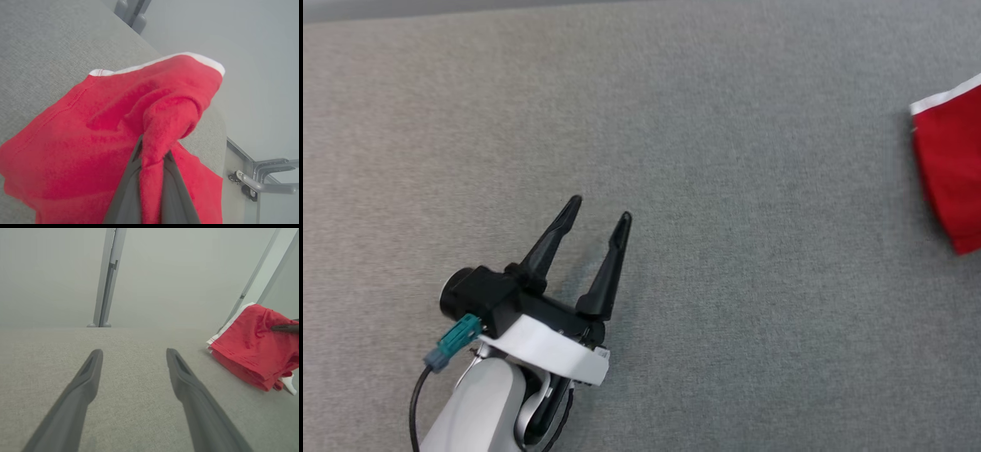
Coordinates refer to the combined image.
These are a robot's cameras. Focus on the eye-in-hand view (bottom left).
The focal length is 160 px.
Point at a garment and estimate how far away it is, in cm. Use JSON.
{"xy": [254, 351], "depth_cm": 33.4}
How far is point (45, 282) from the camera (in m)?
0.512
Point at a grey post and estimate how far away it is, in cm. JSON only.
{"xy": [108, 273], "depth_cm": 61.8}
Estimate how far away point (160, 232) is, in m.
0.628
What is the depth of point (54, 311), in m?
0.571
